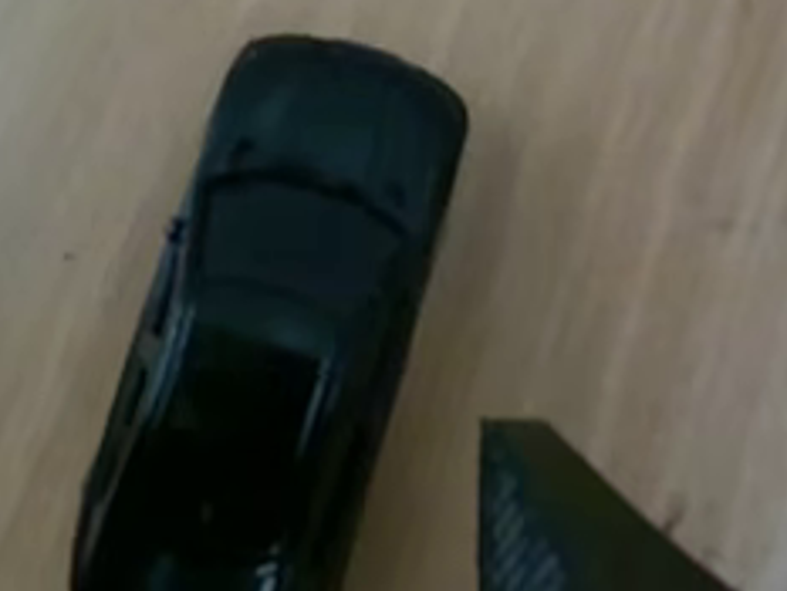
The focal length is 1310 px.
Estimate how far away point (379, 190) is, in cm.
13.6
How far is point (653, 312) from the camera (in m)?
0.151
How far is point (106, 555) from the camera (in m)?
0.130
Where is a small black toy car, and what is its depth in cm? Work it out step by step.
Pixel: (275, 356)
Endpoints: (140, 327), (393, 400)
Size in pixels = sqrt((393 - 140)^2 + (400 - 327)^2) = 263 px
Real size: about 2.7 cm
Distance from the camera = focal length * real size / size in pixels = 1310 * 2.7 / 263 = 13.4 cm
